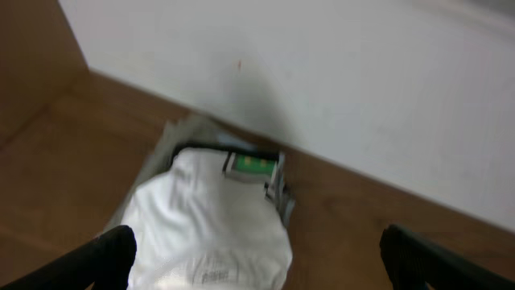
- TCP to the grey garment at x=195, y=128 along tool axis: 391 millimetres
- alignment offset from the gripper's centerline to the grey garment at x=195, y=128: left by 122 millimetres, then down by 119 millimetres
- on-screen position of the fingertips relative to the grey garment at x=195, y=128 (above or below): below
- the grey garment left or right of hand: left
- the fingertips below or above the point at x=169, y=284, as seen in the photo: above
